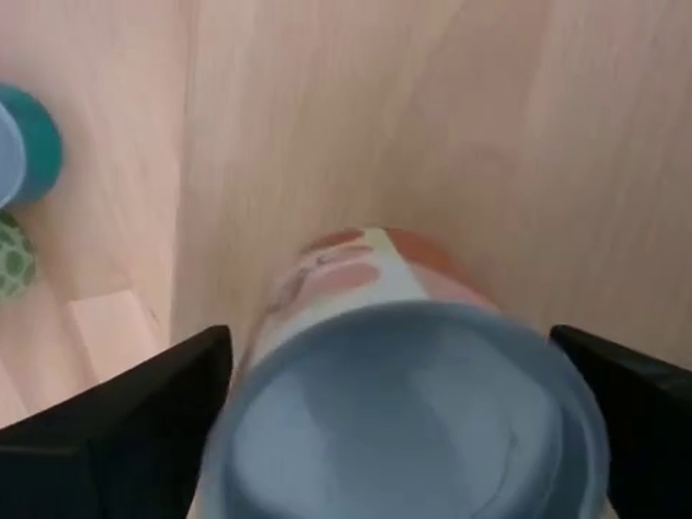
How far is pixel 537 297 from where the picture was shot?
0.422ft

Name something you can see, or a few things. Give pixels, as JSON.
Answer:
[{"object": "upright can", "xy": [407, 404]}]

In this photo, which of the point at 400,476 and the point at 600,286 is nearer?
the point at 400,476

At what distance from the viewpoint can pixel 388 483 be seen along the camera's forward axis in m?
0.083

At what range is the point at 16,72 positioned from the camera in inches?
9.40

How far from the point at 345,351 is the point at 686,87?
114 mm

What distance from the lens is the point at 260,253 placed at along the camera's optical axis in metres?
0.121

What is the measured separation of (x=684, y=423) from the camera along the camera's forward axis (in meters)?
0.069

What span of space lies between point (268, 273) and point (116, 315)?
192mm

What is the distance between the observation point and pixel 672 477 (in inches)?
2.83

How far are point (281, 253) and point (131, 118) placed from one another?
0.174 metres

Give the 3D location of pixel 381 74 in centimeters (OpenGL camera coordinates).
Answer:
(0.8, 4.4, -11.1)

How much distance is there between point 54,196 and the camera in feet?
0.839

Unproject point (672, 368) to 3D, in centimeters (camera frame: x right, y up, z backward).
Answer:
(5.7, -1.9, -8.0)

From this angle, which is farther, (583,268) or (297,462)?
(583,268)

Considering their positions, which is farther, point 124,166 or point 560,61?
point 124,166

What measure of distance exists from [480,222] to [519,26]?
0.048m

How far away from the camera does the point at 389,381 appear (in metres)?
0.078
